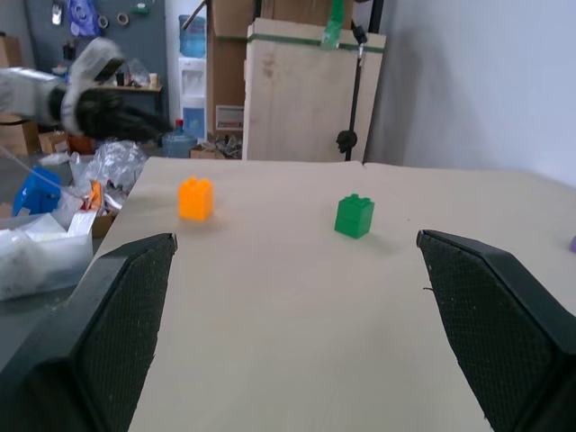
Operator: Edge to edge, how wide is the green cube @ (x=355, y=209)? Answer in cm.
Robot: 3.8
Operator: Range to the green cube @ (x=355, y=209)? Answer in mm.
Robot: 400
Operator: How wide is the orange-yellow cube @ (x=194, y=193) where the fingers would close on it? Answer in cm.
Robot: 3.8
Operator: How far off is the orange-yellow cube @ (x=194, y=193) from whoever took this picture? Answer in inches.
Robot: 15.8
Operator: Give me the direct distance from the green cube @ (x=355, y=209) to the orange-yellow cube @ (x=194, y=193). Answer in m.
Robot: 0.181
